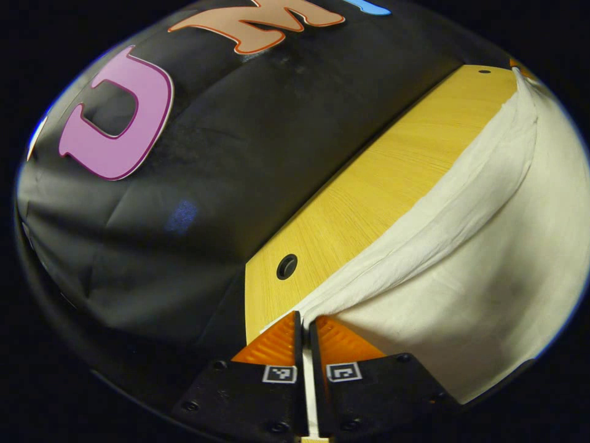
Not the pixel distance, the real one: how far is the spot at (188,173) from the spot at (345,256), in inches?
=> 11.9 inches
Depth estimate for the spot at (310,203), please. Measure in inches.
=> 16.1 inches
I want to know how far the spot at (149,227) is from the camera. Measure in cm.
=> 31.5 centimetres
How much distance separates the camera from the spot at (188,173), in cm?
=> 30.8 centimetres
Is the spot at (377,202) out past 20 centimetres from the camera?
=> yes
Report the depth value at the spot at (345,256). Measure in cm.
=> 24.3 centimetres
